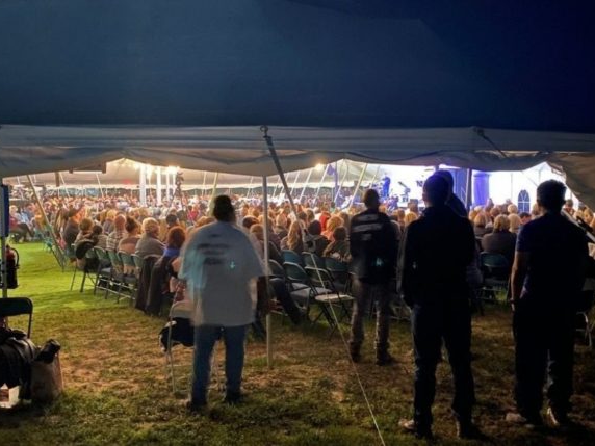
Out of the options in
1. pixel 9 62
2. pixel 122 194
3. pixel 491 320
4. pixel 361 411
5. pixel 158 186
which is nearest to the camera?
pixel 9 62

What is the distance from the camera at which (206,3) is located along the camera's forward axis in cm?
444

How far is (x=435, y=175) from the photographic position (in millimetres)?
4522

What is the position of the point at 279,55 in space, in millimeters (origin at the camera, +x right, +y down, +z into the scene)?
(-120, -1101, 4158)

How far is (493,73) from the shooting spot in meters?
4.28

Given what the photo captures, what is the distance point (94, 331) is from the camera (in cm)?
808

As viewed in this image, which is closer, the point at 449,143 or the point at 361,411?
the point at 449,143

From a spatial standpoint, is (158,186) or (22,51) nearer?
(22,51)

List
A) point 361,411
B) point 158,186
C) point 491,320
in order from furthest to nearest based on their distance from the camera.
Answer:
1. point 158,186
2. point 491,320
3. point 361,411

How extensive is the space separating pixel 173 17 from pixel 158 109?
2.96ft

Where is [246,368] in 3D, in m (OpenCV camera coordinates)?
(-0.52, 1.47, 6.39)

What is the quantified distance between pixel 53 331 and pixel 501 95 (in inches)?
250

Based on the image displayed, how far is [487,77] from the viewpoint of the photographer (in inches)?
168

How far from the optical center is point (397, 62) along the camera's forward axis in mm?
4242

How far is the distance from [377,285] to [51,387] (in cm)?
313

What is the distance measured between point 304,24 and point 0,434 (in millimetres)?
3756

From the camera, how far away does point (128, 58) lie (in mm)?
3962

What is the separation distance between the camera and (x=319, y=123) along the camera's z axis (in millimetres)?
3885

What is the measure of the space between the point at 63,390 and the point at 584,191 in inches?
225

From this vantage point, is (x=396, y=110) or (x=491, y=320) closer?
(x=396, y=110)

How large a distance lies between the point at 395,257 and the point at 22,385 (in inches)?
143

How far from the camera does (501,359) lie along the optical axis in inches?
264

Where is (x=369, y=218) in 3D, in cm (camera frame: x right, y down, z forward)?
(72, -4, 632)
